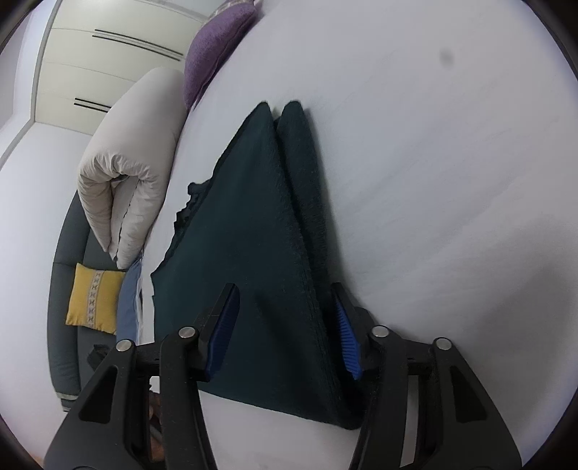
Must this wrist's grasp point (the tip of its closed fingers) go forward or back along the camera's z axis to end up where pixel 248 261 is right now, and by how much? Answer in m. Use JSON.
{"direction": "forward", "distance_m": 0.041}

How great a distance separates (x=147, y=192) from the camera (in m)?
0.593

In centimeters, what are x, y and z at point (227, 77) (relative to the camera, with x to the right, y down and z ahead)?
(-11.7, -33.3, 38.9)

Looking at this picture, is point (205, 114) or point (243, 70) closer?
point (243, 70)

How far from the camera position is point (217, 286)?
0.201m

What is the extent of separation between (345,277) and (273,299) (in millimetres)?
49

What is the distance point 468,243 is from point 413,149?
0.182ft

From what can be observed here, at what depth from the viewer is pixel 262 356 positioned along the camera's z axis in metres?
0.139

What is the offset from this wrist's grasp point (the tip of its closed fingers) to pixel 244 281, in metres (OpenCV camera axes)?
(-0.030, 0.002, 0.040)

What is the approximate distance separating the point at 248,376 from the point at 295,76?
0.921 ft

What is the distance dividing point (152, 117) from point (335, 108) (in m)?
0.708

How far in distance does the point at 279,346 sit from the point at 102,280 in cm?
145.8

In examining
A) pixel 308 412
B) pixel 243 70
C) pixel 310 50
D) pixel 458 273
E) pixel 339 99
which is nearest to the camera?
pixel 458 273

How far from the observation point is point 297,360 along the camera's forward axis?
11.4 cm

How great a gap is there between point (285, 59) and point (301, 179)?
0.619 ft

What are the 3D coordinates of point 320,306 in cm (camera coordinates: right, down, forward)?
(2.1, 4.0, 11.3)

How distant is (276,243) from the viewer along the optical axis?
14.6cm

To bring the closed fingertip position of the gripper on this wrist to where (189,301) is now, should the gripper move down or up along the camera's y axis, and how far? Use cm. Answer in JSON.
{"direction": "down", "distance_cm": 5.1}

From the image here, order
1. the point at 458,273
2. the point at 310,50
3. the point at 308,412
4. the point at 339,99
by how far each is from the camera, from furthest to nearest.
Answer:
the point at 310,50 > the point at 339,99 > the point at 308,412 > the point at 458,273

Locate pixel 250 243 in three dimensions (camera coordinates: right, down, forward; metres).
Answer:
(-0.024, 0.009, 0.172)

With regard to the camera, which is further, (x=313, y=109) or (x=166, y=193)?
(x=166, y=193)

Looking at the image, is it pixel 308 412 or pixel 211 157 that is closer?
pixel 308 412

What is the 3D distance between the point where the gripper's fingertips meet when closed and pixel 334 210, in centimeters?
5.8

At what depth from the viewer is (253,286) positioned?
158mm

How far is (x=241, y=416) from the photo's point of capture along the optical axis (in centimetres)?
16.1

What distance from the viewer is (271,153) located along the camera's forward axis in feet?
0.544

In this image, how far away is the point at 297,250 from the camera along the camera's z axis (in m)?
0.130
